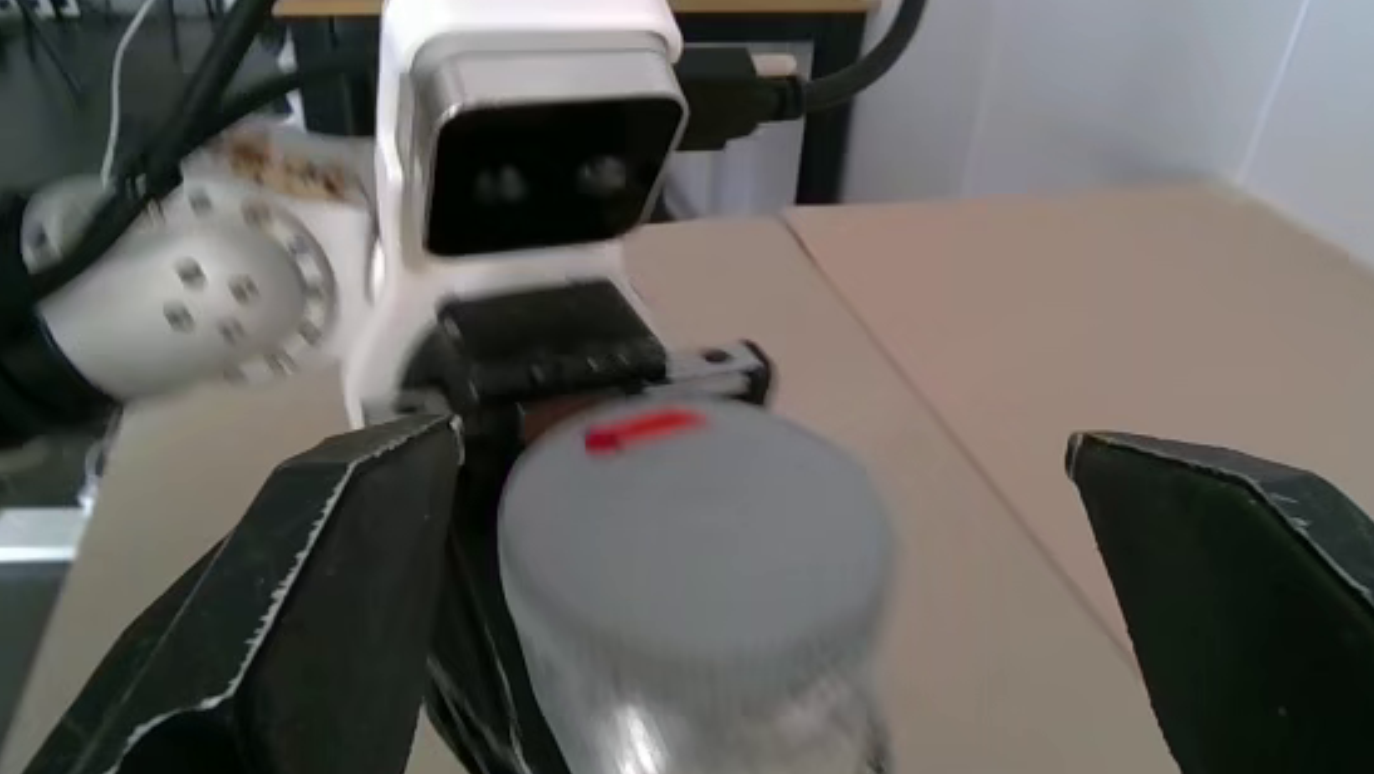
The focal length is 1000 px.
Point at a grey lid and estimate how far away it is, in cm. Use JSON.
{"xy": [709, 556], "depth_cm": 10.6}
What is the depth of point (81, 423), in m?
0.270
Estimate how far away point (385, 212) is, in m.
0.169
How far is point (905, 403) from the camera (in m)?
0.519
